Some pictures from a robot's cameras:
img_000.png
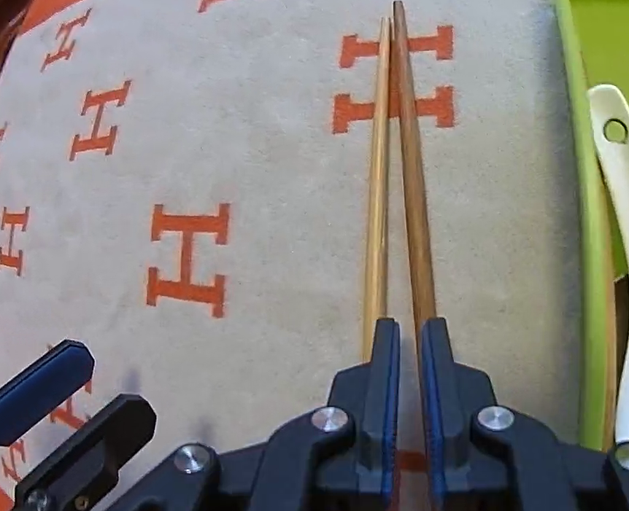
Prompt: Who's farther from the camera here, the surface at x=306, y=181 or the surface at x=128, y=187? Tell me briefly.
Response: The surface at x=128, y=187 is further away.

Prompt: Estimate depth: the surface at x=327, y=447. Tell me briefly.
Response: 7.7 centimeters or so.

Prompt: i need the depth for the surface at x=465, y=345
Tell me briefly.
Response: About 13.1 centimeters.

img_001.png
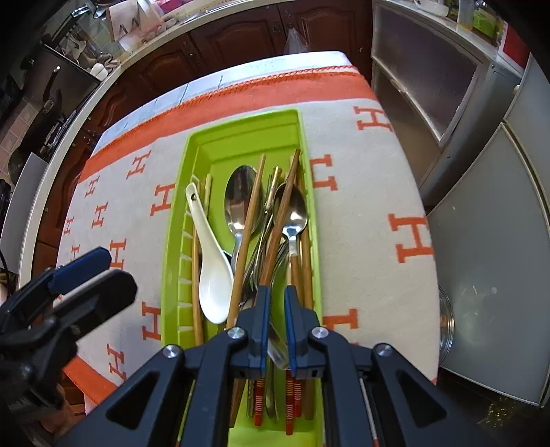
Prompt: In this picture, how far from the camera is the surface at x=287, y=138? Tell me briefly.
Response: That's 19.9 centimeters.

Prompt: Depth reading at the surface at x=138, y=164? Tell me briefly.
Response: It's roughly 27.4 centimeters from the lens.

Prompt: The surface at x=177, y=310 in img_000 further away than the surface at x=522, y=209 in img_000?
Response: Yes

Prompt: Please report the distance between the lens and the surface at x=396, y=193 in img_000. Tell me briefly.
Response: Somewhere near 14.7 centimeters.

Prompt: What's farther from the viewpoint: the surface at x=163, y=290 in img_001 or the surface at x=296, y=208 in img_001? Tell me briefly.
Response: The farther one is the surface at x=296, y=208 in img_001.

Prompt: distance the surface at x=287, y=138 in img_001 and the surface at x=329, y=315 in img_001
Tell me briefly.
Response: It comes to 17.1 centimeters.

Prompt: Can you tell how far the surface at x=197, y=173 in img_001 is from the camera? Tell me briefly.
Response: Roughly 19.9 centimeters from the viewpoint.

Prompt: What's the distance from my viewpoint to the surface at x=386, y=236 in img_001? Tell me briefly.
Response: Depth: 16.2 centimeters.

